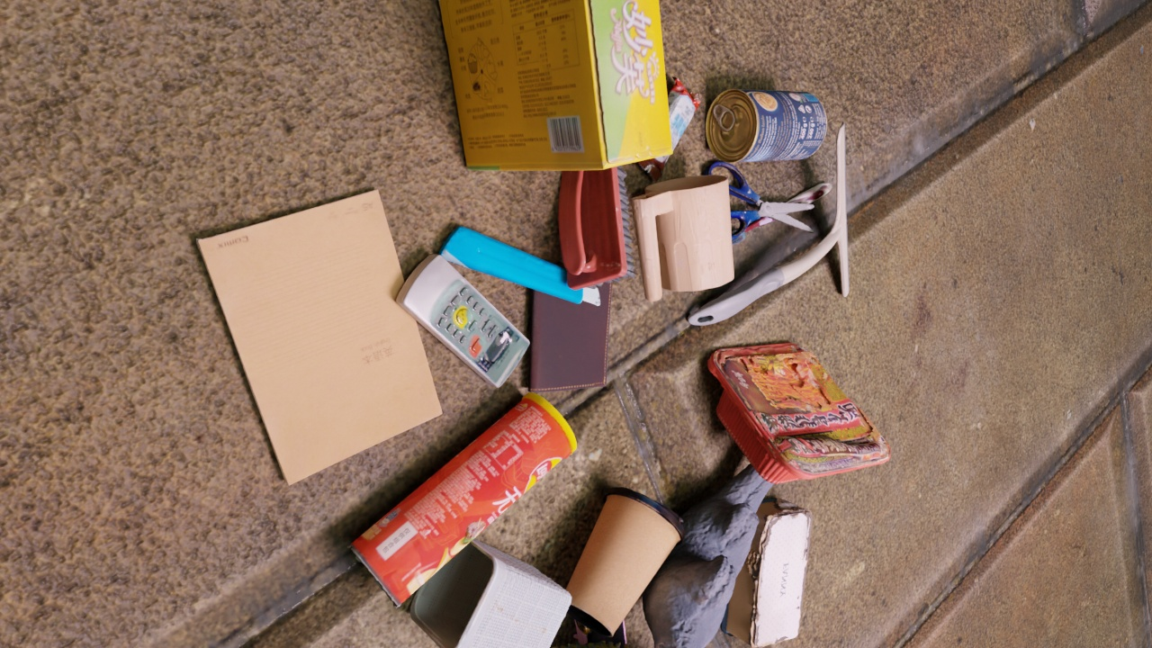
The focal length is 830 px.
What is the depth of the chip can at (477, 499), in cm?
74.5
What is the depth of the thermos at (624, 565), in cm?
83.4
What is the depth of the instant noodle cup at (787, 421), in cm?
92.8
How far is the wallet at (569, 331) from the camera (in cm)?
81.6
